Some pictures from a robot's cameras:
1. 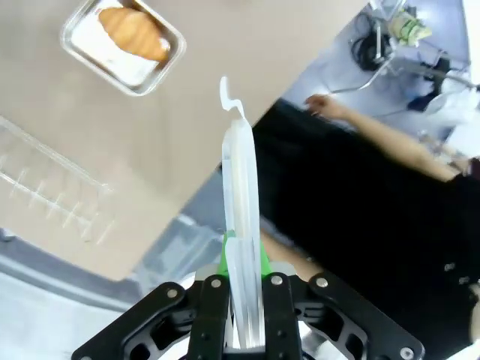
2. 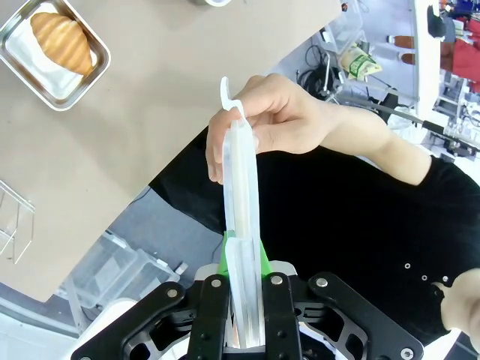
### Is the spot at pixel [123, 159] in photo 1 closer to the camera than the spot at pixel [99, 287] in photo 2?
Yes.

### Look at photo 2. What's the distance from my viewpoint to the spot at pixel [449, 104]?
2.742 m.

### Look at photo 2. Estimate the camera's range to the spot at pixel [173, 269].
1.996 m.

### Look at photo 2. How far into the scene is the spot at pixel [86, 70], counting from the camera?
0.363 m.

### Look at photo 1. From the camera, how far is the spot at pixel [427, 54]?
2.073 m.

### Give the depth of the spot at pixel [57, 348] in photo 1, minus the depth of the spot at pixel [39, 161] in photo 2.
0.697 m.

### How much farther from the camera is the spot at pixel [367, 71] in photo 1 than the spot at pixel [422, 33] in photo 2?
0.693 m.

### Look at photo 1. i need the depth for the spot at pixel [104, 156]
0.473 m.

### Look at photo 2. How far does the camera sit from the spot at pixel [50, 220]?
0.446 m.

